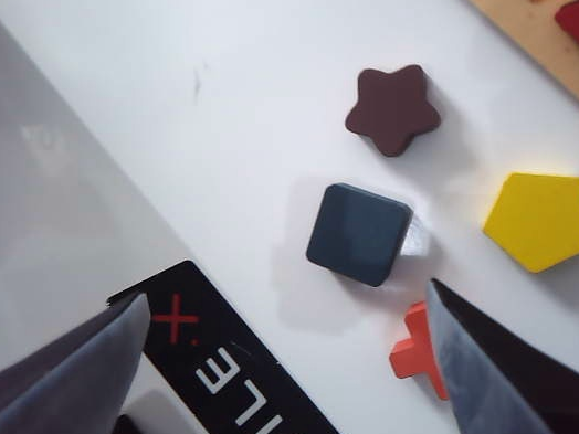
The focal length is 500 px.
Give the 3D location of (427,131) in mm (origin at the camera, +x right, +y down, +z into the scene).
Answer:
(52, -32, 186)

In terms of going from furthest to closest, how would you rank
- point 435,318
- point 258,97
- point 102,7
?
point 102,7
point 258,97
point 435,318

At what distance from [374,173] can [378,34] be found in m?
0.054

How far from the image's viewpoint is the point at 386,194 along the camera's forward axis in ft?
0.661

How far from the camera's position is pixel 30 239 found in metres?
0.324

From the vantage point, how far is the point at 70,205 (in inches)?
12.09

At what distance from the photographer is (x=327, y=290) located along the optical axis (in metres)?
0.217

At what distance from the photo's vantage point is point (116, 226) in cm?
29.7

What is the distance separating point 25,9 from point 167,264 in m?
0.152

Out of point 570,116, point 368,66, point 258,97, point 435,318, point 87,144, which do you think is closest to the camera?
point 435,318

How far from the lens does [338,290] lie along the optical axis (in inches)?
8.49

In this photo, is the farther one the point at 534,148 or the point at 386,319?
the point at 386,319

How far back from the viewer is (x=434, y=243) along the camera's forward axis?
19.7 centimetres

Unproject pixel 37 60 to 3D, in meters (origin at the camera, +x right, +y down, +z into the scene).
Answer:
(-0.130, -0.081, 0.267)

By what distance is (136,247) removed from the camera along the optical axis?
0.294 metres

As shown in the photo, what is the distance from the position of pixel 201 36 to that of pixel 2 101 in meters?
0.155

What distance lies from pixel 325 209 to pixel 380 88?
50 millimetres

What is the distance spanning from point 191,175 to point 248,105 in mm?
42

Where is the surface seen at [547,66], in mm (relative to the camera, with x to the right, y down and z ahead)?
(85, -49, 162)

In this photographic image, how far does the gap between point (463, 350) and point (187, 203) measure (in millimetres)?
168

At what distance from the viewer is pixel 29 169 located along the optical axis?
12.31 inches

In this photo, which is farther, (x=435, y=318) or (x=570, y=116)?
(x=570, y=116)

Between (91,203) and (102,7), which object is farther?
(91,203)
